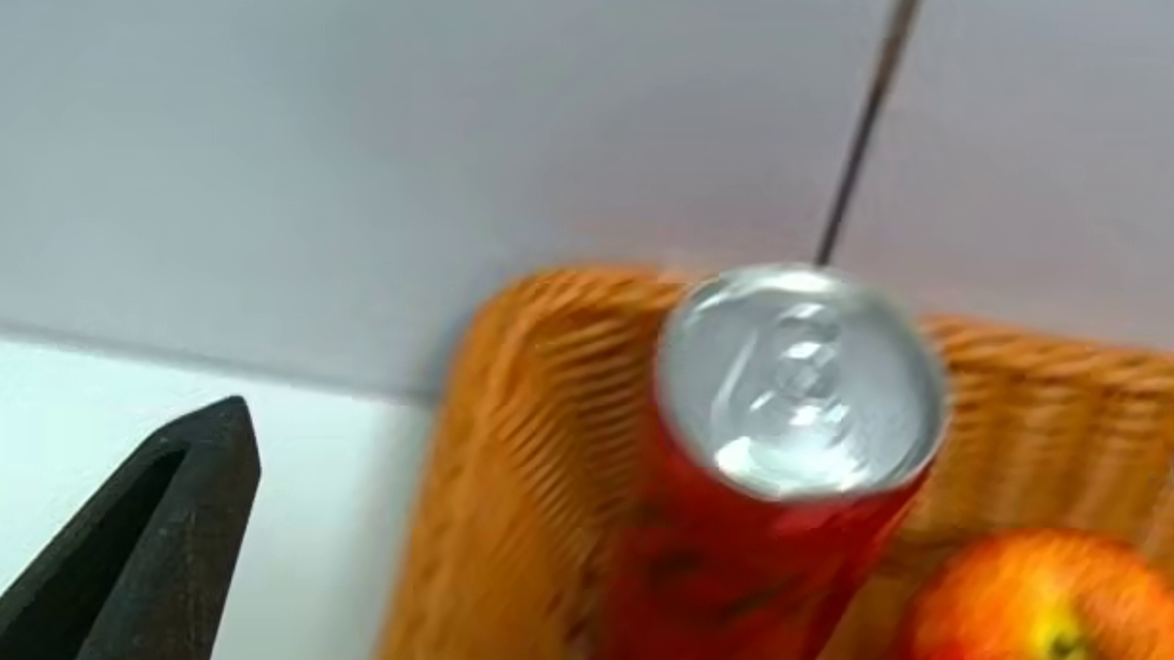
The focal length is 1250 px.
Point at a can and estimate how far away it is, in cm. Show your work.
Position in the image: (796, 402)
Endpoints: (638, 495), (881, 547)
Span in pixels = √((881 - 638)² + (547 - 495)²) = 249 px
Actual span ≈ 4.8 cm
Depth = focal length · actual span / span in pixels = 1250 · 4.8 / 249 = 24.1 cm
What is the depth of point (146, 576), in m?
0.094
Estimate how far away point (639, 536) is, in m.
0.260
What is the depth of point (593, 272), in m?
0.336
